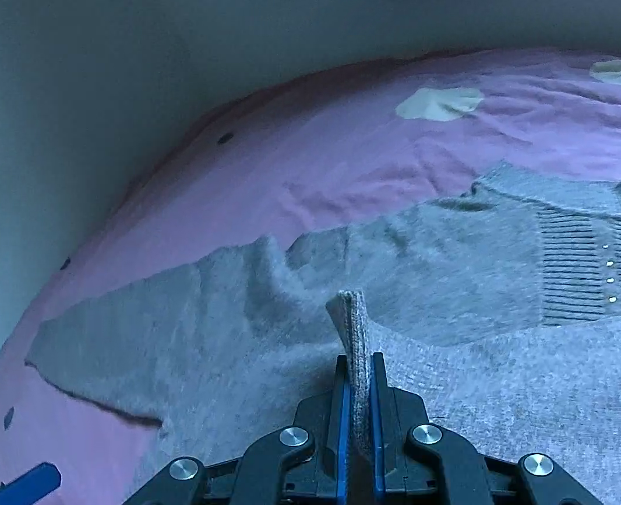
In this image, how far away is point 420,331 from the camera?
174mm

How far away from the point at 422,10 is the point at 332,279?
1.764 feet

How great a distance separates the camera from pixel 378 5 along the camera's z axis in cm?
53.6

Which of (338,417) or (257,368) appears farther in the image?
(257,368)

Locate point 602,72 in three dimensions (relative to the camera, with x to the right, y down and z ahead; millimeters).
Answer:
(340, -234, 291)

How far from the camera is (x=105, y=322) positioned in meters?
0.336

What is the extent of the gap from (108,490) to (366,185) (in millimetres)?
316

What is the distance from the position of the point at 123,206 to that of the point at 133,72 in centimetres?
39.5

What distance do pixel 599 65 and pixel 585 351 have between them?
0.418m

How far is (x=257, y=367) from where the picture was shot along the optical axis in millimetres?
204

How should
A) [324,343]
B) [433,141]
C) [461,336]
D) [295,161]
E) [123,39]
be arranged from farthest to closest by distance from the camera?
1. [123,39]
2. [295,161]
3. [433,141]
4. [324,343]
5. [461,336]

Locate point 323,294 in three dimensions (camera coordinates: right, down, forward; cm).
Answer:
(0.8, 2.6, 22.3)

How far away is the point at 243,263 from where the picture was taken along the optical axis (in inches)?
11.41

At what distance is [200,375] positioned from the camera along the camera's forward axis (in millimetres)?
218

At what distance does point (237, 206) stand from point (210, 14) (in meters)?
0.683

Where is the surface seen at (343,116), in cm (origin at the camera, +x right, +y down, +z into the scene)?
(3.9, -17.7, 44.6)

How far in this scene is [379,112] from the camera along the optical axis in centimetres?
41.1

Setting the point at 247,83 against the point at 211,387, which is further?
the point at 247,83

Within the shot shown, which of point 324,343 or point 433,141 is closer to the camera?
point 324,343

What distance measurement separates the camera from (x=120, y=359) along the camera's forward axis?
0.898ft

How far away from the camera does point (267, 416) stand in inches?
6.91

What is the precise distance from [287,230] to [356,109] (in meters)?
0.231

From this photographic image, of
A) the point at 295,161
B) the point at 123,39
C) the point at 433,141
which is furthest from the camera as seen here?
the point at 123,39
